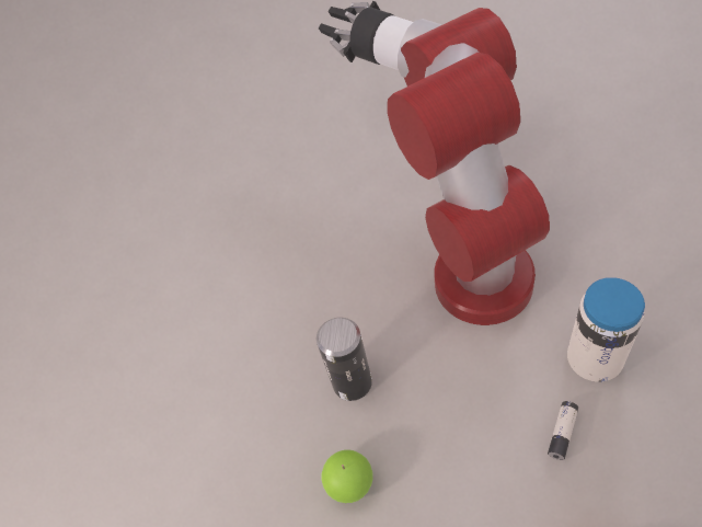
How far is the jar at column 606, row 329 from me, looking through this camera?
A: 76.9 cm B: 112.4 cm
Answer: A
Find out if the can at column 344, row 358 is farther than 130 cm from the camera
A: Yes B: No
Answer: B
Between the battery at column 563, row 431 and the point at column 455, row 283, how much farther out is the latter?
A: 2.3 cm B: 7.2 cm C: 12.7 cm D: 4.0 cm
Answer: C
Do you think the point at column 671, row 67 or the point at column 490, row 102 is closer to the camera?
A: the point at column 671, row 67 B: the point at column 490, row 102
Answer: B
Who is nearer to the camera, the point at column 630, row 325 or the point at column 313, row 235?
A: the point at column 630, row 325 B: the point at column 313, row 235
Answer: A
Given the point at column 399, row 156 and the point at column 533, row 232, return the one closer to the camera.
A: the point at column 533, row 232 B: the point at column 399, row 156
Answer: A
